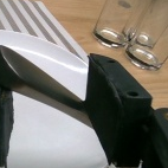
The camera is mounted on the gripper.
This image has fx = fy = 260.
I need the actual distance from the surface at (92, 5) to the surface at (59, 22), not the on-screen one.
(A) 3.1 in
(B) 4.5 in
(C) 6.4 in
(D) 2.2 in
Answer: C
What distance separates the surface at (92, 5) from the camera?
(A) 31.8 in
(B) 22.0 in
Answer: B
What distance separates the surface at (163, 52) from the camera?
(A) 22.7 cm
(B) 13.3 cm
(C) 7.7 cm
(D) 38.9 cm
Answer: D
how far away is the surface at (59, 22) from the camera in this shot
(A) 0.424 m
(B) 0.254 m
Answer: A
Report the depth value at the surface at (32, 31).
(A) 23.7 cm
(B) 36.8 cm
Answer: B
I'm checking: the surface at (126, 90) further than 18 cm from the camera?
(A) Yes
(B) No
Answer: B
